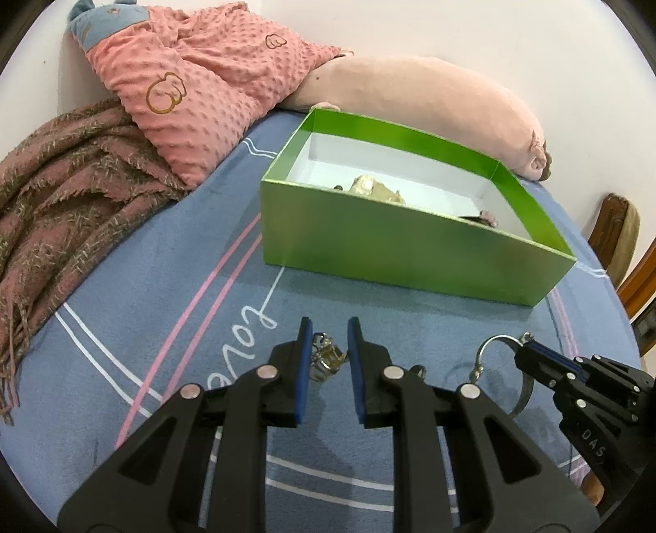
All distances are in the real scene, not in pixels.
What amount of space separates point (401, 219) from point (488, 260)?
0.08m

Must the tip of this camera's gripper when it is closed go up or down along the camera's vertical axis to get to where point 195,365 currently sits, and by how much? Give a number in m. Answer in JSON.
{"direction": "down", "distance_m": 0.028}

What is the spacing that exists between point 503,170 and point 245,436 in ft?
1.28

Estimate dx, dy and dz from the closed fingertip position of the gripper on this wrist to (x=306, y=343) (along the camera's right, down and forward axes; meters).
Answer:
(-0.008, -0.002, -0.034)

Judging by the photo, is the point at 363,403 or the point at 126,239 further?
the point at 126,239

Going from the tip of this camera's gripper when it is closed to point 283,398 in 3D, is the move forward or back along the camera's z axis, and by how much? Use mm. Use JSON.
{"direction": "back", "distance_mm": 62}

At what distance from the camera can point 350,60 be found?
1.423 feet

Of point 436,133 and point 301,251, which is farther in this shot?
point 436,133

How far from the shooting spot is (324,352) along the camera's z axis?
0.382 ft

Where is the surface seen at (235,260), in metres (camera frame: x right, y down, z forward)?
(-0.072, -0.001, 0.186)

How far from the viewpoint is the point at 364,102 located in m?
0.43

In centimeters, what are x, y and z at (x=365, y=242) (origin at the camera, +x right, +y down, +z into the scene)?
(2.4, -1.2, 16.3)

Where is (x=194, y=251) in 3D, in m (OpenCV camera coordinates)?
(-0.109, -0.008, 0.184)

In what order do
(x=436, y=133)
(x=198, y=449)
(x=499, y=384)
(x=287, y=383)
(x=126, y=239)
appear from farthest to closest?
(x=436, y=133)
(x=126, y=239)
(x=499, y=384)
(x=287, y=383)
(x=198, y=449)

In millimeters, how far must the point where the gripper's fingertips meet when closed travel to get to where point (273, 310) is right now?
49

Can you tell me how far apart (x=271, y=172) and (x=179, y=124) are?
0.15m

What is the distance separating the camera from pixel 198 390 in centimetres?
6.4

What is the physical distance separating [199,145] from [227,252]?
0.14 metres

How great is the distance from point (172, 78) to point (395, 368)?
0.32m

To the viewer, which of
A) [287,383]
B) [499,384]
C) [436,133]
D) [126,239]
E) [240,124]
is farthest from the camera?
[436,133]

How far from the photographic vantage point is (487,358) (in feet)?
0.51

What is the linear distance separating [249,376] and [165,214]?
20.8cm

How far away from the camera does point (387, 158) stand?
12.25 inches

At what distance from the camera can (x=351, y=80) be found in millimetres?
421

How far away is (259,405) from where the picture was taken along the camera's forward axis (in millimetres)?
62

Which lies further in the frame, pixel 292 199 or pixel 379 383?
pixel 292 199

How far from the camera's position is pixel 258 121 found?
1.330 feet
